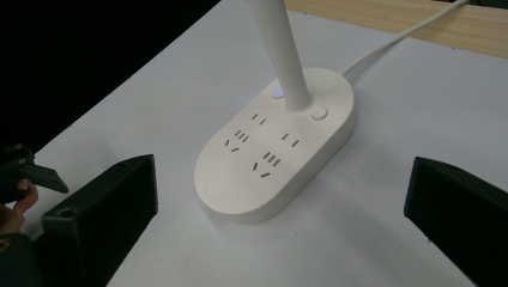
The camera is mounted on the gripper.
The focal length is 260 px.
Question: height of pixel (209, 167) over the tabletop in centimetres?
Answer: roughly 3.1cm

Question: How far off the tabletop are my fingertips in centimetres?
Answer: roughly 12.7cm

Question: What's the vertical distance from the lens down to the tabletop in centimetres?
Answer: roughly 22.0cm

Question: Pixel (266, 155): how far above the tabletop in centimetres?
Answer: roughly 3.1cm

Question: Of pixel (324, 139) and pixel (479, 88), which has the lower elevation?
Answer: pixel (479, 88)

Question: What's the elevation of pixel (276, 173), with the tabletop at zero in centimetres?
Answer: roughly 3.1cm

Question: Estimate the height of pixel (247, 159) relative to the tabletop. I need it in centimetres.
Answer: roughly 3.1cm

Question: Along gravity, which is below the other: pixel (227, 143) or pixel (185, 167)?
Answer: pixel (185, 167)

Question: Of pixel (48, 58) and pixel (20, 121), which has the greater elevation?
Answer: pixel (48, 58)

